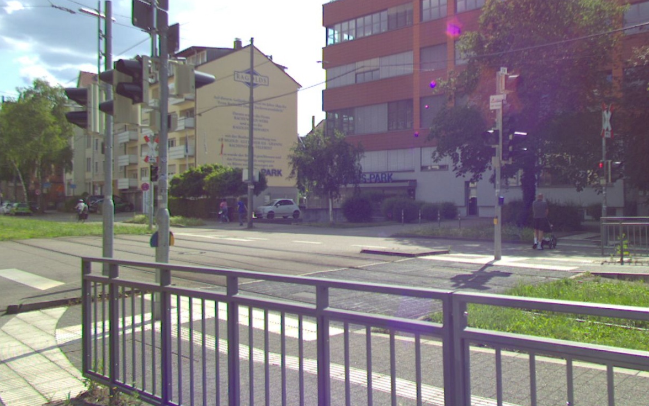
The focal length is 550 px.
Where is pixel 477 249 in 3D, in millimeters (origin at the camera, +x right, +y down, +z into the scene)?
(4934, 1489, 17405)

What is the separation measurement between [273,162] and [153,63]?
56.2 metres

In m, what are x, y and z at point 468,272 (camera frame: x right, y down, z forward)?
(2.99, 1.41, 11.23)

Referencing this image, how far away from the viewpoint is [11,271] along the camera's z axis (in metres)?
13.1

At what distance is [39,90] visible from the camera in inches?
2619

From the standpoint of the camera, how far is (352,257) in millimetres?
14537

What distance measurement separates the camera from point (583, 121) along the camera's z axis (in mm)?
25846

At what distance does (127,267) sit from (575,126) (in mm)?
24915

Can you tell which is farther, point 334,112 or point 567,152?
point 334,112

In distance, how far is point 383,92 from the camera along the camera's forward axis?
49725mm

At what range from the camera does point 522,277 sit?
33.7 feet

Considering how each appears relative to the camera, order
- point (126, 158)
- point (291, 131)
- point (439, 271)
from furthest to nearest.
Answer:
point (126, 158) → point (291, 131) → point (439, 271)

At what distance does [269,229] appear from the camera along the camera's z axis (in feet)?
108

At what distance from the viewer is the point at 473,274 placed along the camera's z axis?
11.0 meters

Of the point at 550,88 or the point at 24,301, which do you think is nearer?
the point at 24,301

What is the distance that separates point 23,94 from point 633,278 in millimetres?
70252

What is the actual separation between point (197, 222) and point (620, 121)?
2602 cm

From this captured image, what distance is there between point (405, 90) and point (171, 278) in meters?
39.4

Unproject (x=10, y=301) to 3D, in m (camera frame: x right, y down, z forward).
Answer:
(-4.59, 1.41, 8.84)

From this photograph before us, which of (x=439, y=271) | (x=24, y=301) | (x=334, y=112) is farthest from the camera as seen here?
(x=334, y=112)

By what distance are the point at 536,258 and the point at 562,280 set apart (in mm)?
4473

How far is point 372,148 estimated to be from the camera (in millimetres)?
50672

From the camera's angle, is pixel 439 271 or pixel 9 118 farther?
pixel 9 118
